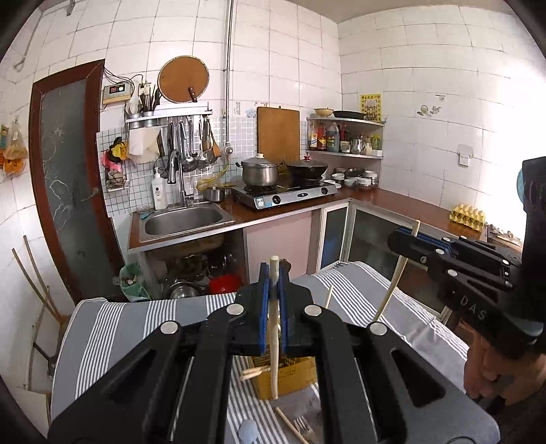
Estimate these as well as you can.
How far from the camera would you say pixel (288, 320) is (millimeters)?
74 millimeters from the camera.
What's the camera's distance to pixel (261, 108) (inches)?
It's 59.9 inches away.
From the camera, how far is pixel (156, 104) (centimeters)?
Depth: 107.6 centimeters.
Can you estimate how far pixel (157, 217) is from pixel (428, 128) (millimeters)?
2170 millimeters
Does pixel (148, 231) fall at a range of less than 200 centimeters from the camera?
yes
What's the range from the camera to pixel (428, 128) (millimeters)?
Maybe 1300 millimeters.
